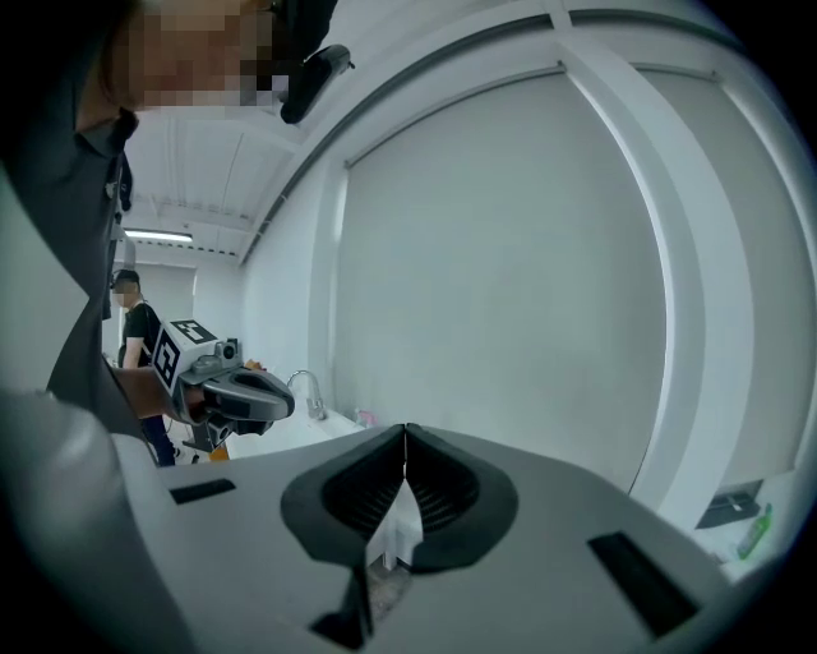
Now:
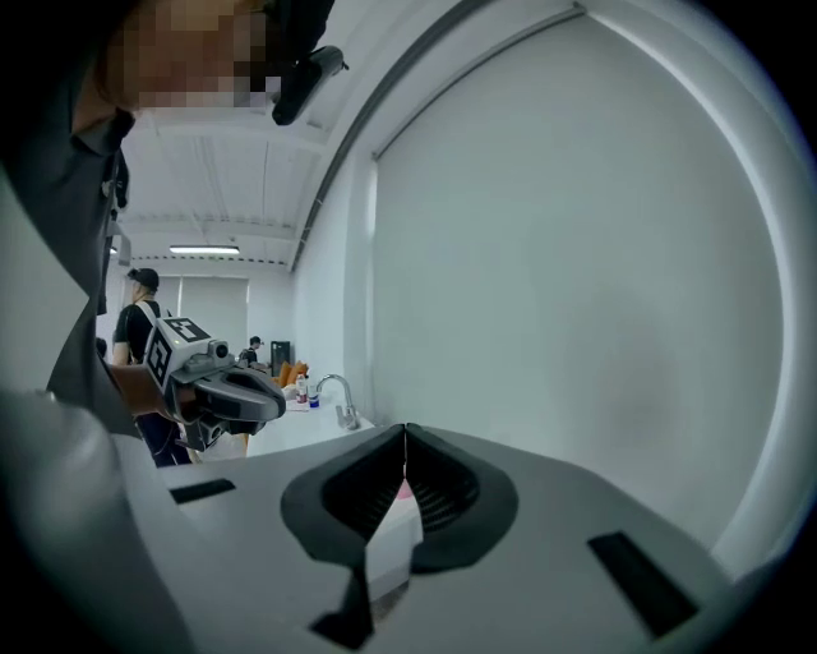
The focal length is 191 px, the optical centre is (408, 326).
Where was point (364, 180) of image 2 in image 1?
[335, 186]
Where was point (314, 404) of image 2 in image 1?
hidden
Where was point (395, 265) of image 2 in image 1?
[359, 271]
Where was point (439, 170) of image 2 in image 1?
[408, 194]
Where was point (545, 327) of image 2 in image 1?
[479, 331]
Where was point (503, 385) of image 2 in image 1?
[449, 373]
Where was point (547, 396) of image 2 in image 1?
[480, 380]
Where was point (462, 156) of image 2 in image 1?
[429, 187]
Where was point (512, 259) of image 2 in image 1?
[458, 280]
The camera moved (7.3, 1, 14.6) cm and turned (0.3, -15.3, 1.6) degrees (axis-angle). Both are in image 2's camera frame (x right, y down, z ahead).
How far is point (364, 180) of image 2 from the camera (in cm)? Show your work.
Match in image 1: (335, 186)
Lens distortion: too large to triangulate
Depth ≈ 112.6 cm
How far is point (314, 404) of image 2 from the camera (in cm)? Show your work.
Match in image 1: hidden, so can't triangulate
Depth ≈ 103.2 cm
